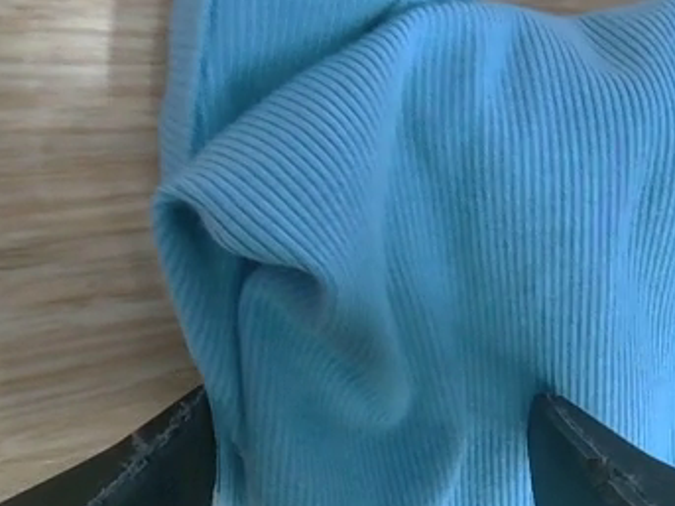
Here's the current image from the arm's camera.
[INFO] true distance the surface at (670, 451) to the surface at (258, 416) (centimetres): 8.7
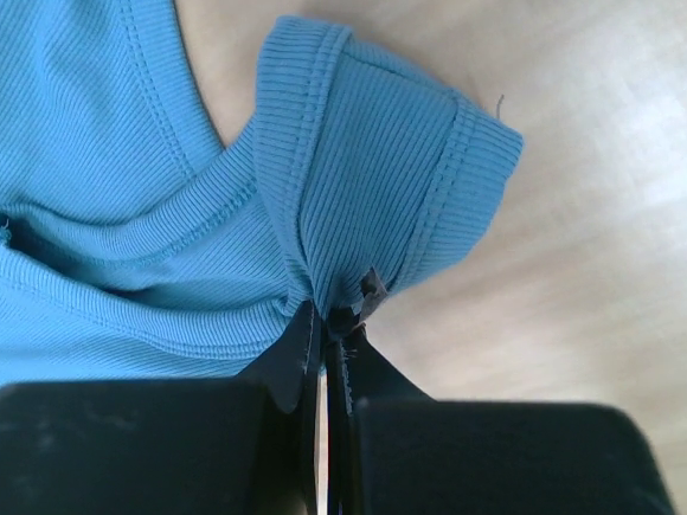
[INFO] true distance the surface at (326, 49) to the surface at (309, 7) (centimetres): 2.4
